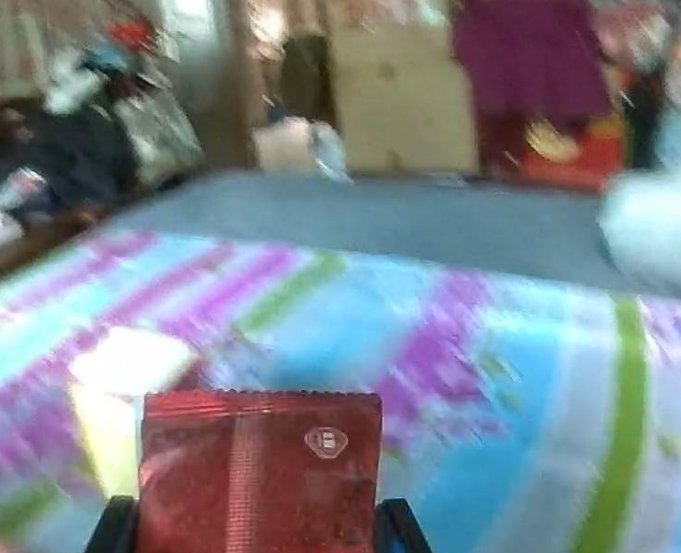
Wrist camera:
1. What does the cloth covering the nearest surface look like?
It is a colourful cloth with blue, purple, green and white stripes and a floral-looking pattern.
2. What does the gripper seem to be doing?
It seems to be gripping a red packet, either picking it up or moving it.
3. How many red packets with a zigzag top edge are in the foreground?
There is one red packet with a zigzag top edge.
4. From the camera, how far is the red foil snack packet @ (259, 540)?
Roughly 9.9 cm
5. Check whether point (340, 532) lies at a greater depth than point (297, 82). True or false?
False
